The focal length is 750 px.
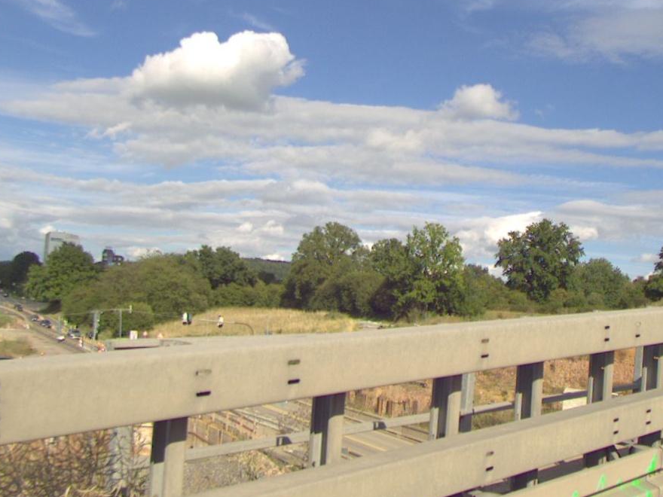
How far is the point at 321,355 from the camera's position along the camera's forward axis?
7261 centimetres

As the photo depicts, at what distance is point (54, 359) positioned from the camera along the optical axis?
257 ft

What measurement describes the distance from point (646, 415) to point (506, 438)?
15.7 meters

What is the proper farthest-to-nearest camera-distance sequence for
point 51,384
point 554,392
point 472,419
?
point 51,384, point 472,419, point 554,392

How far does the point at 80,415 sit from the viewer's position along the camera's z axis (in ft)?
167

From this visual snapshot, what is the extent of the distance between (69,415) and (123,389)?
1070 cm

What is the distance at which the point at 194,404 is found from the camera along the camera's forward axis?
175 ft

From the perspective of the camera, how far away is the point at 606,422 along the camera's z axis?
44612 millimetres

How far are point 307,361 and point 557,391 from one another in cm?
6605

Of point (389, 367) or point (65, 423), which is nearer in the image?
point (65, 423)

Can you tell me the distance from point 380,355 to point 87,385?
93.3 ft

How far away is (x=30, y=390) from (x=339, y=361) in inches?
1124

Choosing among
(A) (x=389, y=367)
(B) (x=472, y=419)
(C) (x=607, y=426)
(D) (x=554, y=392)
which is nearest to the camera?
(D) (x=554, y=392)

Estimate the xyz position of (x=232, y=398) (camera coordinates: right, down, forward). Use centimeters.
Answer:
(-688, 1007, 5202)

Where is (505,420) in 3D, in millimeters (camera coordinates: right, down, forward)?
(10408, 9878, 43984)

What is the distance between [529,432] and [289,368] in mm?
33699

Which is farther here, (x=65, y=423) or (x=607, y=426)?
(x=65, y=423)

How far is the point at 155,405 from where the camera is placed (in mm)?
52505

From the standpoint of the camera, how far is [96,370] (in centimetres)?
7434

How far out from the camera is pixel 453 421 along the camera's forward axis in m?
46.0

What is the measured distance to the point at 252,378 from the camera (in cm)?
7316

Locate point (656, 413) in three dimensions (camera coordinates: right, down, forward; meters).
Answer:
(22.60, 11.00, 50.81)
